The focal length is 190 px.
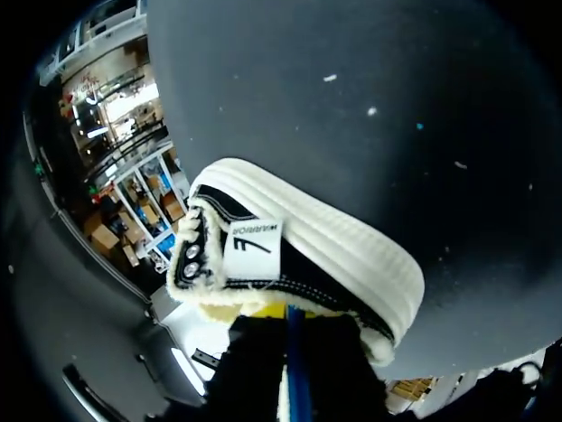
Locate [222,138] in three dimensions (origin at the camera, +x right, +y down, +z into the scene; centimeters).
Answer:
(-5.8, -7.2, 17.2)

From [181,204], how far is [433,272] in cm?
303.8

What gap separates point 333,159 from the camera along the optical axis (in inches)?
3.53

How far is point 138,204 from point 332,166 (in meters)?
2.98

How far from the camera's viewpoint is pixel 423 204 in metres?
0.06

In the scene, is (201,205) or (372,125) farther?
(201,205)

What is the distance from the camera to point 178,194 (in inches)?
99.03

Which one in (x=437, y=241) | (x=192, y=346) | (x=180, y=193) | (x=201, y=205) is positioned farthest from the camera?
(x=192, y=346)

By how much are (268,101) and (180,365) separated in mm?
4307

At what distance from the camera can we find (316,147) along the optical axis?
0.09 metres

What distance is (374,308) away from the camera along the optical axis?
0.07 meters

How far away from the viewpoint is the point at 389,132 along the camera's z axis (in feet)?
0.20

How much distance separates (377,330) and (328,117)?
3.86 inches

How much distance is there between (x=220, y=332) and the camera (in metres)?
2.90

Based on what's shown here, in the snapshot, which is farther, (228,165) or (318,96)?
(228,165)

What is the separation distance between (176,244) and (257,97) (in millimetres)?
126

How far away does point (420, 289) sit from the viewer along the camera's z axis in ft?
0.23

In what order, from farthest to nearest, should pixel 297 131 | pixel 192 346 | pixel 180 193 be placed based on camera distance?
1. pixel 192 346
2. pixel 180 193
3. pixel 297 131

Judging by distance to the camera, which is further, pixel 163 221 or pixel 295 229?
pixel 163 221

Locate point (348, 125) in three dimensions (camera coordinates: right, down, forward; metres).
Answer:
(0.028, -0.038, 0.072)

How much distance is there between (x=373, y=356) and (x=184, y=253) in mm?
135

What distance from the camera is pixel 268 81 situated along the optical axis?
89 millimetres

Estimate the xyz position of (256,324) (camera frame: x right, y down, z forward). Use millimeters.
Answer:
(-11, 47, 68)
